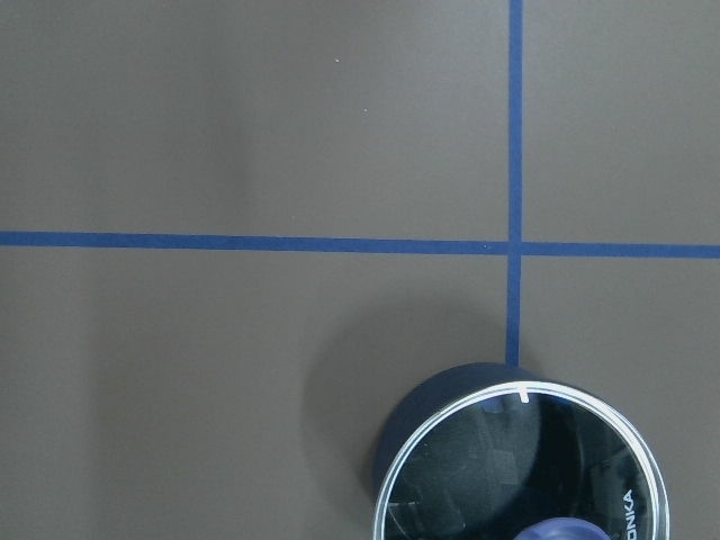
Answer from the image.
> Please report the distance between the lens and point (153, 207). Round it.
Somewhere near 37 centimetres.
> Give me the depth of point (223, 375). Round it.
38 centimetres.
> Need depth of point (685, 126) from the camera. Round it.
40 centimetres.
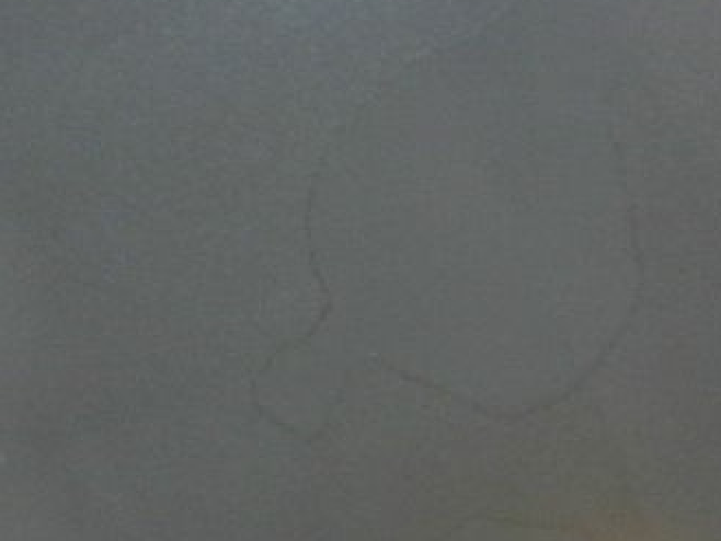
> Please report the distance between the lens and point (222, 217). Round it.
Somewhere near 20 centimetres.
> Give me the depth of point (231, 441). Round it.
20 centimetres.
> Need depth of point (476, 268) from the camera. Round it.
20 centimetres.
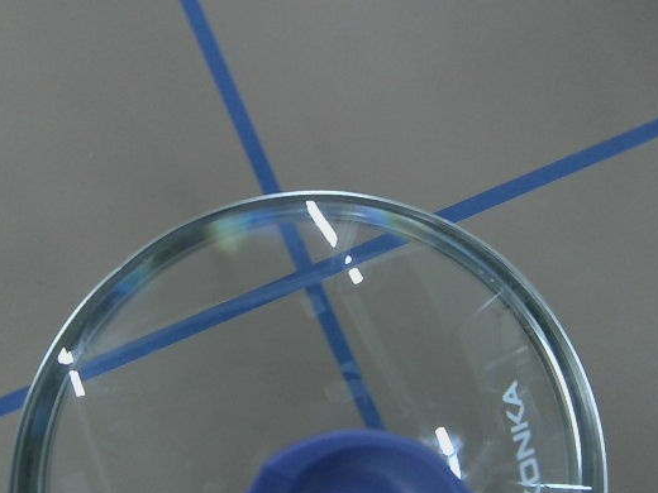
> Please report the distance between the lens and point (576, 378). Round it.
Somewhere near 22 centimetres.
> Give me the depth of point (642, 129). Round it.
35 centimetres.
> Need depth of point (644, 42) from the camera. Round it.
35 centimetres.
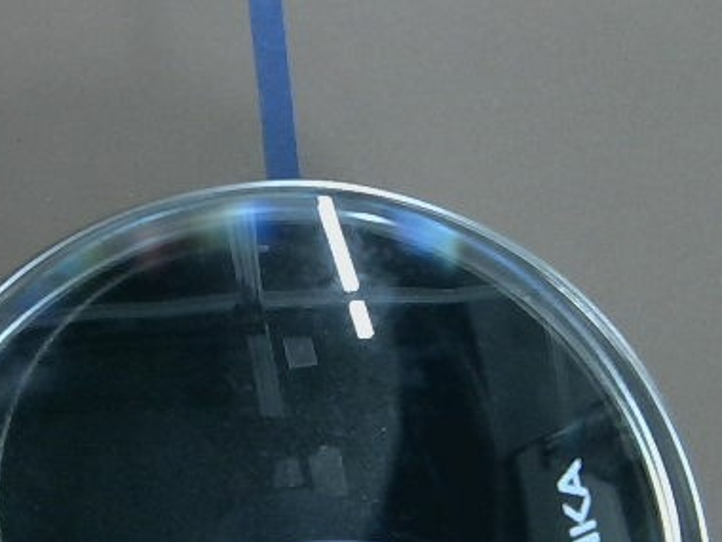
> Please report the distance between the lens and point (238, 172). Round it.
Somewhere near 26 centimetres.
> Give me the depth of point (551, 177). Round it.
28 centimetres.
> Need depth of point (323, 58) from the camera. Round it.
27 centimetres.
